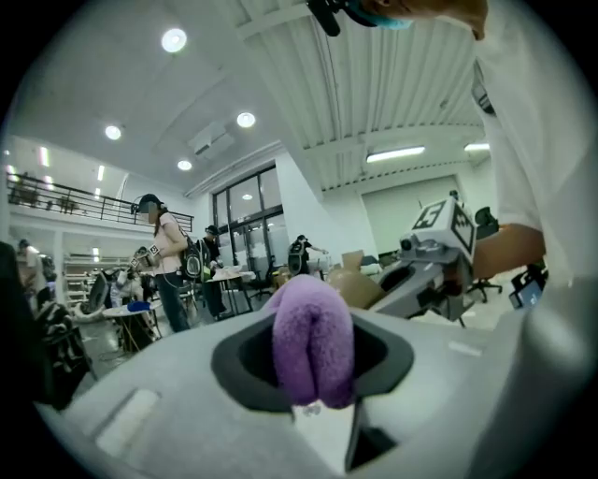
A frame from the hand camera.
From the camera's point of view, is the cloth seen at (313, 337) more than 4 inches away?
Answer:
no
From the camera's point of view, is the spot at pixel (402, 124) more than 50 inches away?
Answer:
yes
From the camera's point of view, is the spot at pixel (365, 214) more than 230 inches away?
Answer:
no
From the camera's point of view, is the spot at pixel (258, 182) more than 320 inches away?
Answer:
no
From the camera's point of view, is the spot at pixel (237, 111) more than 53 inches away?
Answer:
yes
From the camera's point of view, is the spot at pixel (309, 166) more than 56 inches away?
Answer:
yes
